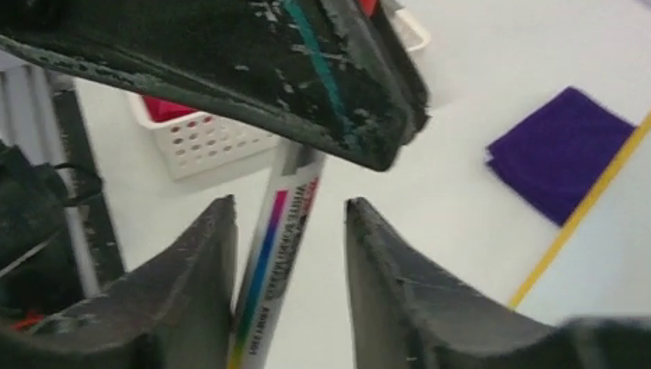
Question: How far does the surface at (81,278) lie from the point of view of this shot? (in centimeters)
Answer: 50.2 centimeters

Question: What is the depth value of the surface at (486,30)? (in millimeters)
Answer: 741 millimeters

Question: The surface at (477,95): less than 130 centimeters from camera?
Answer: Yep

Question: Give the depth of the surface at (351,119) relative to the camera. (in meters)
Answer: 0.106 meters

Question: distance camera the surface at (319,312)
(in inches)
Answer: 19.4 inches

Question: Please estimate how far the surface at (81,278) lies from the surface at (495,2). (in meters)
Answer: 0.598 meters

